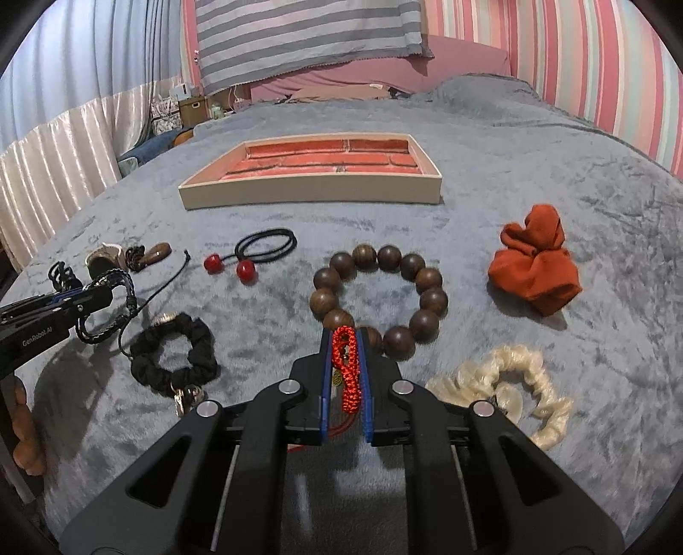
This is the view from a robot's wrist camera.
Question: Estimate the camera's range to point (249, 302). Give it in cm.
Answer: 18.2

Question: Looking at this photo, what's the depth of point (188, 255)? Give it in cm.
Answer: 21.9

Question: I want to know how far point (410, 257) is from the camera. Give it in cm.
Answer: 19.3

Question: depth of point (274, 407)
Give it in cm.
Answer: 6.5

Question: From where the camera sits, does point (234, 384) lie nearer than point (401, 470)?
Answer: no

